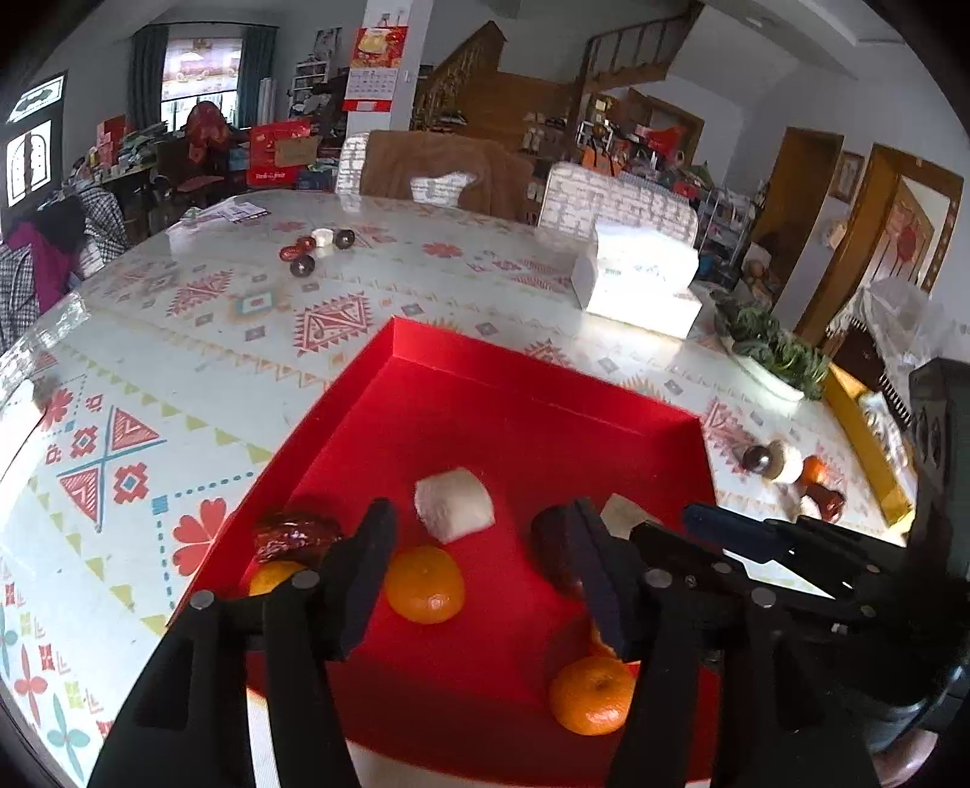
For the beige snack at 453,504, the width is 3.4 cm.
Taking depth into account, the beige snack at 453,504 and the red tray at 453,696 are 8.7 cm apart.
